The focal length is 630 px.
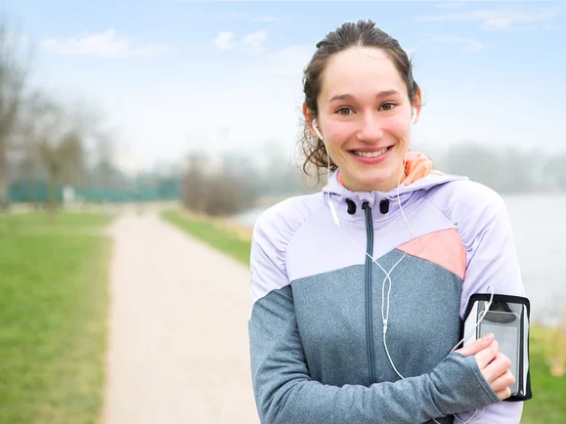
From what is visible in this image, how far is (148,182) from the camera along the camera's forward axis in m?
40.4

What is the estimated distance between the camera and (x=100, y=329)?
6482 mm

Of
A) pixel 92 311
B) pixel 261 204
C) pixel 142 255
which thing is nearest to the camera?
pixel 92 311

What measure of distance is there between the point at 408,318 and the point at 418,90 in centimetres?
56

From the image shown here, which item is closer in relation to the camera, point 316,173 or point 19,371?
point 316,173

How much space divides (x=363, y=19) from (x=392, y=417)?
93cm

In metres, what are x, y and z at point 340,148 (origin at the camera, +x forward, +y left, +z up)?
(1.49, -0.14, 0.15)

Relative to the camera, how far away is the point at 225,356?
223 inches

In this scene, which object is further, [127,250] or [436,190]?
[127,250]

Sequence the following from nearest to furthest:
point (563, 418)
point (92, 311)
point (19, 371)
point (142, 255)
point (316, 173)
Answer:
point (316, 173)
point (563, 418)
point (19, 371)
point (92, 311)
point (142, 255)

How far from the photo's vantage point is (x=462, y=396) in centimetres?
132

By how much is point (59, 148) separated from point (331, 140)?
2381cm

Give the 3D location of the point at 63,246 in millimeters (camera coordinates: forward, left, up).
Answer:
(14254, 4985, -786)

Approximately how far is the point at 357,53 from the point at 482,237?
1.65 ft

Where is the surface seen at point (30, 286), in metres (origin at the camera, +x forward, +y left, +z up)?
(8.97, 3.60, -1.07)

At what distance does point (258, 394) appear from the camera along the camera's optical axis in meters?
1.51

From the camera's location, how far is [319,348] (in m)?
1.46

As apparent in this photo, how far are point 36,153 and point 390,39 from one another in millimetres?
23972

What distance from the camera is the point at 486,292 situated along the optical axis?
139cm

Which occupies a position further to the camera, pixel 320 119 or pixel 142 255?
pixel 142 255

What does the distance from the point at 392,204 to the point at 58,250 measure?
12999mm

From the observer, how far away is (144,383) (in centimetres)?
485

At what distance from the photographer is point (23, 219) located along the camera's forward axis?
79.9 ft
